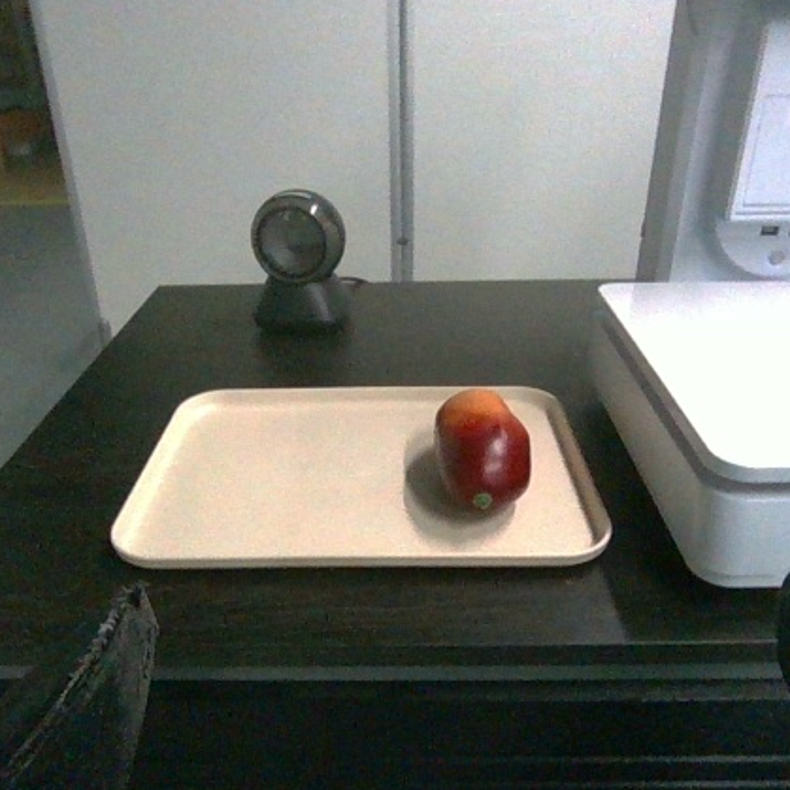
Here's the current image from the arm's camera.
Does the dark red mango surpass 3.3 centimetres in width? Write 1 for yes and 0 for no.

1

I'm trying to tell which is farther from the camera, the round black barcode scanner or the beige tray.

The round black barcode scanner.

